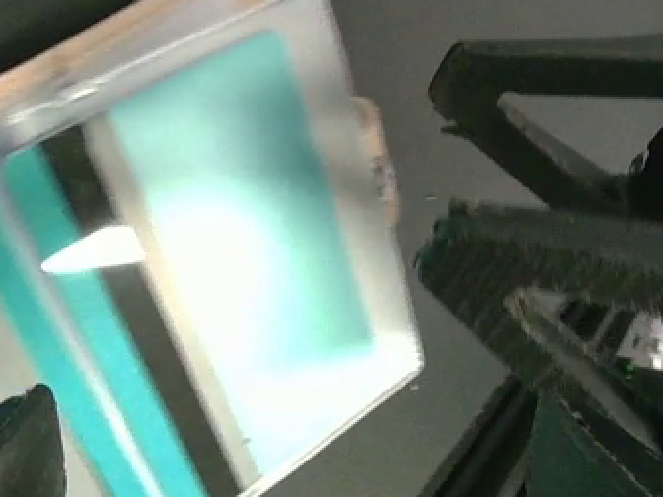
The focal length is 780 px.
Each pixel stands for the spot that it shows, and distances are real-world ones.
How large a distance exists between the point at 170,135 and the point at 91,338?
0.124ft

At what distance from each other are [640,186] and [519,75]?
0.156 ft

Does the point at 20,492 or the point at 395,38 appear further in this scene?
the point at 395,38

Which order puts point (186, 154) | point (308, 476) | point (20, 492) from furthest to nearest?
point (308, 476) > point (186, 154) > point (20, 492)

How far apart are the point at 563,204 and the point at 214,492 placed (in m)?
0.102

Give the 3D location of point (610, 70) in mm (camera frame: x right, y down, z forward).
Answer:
(57, -37, 159)

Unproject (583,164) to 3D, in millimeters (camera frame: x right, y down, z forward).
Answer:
(59, -20, 185)

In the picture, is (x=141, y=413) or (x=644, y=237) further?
(x=141, y=413)

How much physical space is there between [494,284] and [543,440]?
34 mm

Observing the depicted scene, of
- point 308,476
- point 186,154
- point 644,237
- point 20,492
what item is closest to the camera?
point 20,492

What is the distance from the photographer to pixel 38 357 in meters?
0.121

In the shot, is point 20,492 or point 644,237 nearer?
point 20,492

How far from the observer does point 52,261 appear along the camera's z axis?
0.121 meters

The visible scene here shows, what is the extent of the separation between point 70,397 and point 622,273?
8.9cm

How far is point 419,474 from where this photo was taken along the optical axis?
25.9 centimetres

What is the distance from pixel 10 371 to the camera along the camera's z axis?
11.7 centimetres

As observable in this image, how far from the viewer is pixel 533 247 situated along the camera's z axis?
0.385ft

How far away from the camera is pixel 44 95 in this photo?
0.120 meters

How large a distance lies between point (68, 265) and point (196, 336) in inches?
1.35

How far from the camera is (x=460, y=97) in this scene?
0.169 m

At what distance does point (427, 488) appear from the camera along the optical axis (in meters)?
0.267

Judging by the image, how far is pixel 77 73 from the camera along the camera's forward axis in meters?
0.125

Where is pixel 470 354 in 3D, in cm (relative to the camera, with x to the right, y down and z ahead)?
(5.0, 3.8, 28.9)
